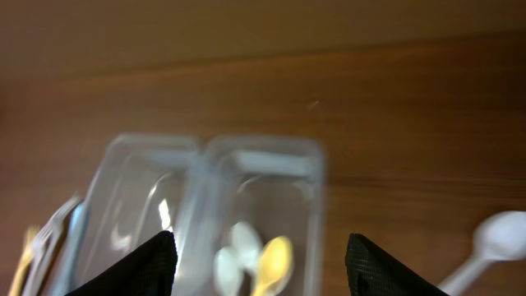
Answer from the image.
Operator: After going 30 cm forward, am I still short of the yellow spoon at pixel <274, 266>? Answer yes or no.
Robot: no
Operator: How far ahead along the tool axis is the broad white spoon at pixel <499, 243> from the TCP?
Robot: The axial distance from the jaws to the broad white spoon at pixel <499, 243> is 14.6 cm.
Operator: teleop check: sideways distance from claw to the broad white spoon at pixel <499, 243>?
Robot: Lining my fingers up with the broad white spoon at pixel <499, 243> takes a sideways move of 25.6 cm to the right.
